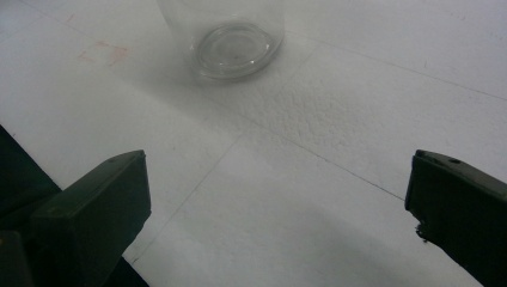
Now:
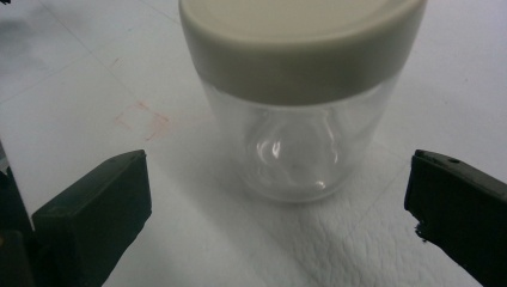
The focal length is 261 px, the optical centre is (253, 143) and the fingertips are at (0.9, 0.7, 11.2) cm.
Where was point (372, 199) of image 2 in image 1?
[295, 68]
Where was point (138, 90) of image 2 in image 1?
[96, 34]
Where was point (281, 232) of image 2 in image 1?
[227, 100]
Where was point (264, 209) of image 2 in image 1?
[213, 89]
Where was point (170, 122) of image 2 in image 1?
[129, 50]
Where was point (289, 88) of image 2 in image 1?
out of view
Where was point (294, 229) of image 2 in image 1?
[238, 97]
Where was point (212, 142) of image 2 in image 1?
[166, 57]
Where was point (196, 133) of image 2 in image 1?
[152, 53]
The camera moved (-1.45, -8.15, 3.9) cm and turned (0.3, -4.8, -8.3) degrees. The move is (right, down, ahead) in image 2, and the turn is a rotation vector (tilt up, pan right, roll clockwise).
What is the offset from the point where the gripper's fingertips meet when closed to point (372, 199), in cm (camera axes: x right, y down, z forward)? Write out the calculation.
Match in image 1: (295, 68)
Lens distortion: small
With the camera's turn undone = (295, 68) rotated by (-0.3, 4.8, 8.3) degrees = (328, 77)
Disparity in y = 77 − 199 = -122 px
Pixels from centre = 77 − 143 = -66 px
Depth = (focal length × move down − pixels from centre × move ahead) ÷ disparity = (261 × (-8.15) − (-66) × 3.9) ÷ (-122) = (-2127.15 − (-257.4)) ÷ (-122) = -1869.75 ÷ (-122) = 15.3 cm
Right of the camera = (x − centre x) × depth ÷ focal length = (372 − 253) × 15.3 ÷ 261 = 7.0 cm
Down from the camera = (y − centre y) × depth ÷ focal length = (199 − 143) × 15.3 ÷ 261 = 3.3 cm
Offset = (right, down, depth) − fingertips = (7.0, 3.3, 15.3) − (0.9, 0.7, 11.2) = (6.1, 2.6, 4.1) cm
Between the fingers? no
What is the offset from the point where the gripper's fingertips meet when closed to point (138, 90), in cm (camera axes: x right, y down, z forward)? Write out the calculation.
Match in image 1: (96, 34)
Lens distortion: small
With the camera's turn undone = (96, 34) rotated by (-0.3, 4.8, 8.3) degrees = (141, 21)
Disparity in y = 21 − 90 = -69 px
Pixels from centre = 21 − 143 = -122 px
Depth = (focal length × move down − pixels from centre × move ahead) ÷ disparity = (261 × (-8.15) − (-122) × 3.9) ÷ (-69) = (-2127.15 − (-475.8)) ÷ (-69) = -1651.35 ÷ (-69) = 23.9 cm
Right of the camera = (x − centre x) × depth ÷ focal length = (138 − 253) × 23.9 ÷ 261 = -10.5 cm
Down from the camera = (y − centre y) × depth ÷ focal length = (90 − 143) × 23.9 ÷ 261 = -4.9 cm
Offset = (right, down, depth) − fingertips = (-10.5, -4.9, 23.9) − (0.9, 0.7, 11.2) = (-11.4, -5.6, 12.7) cm
Between the fingers? no
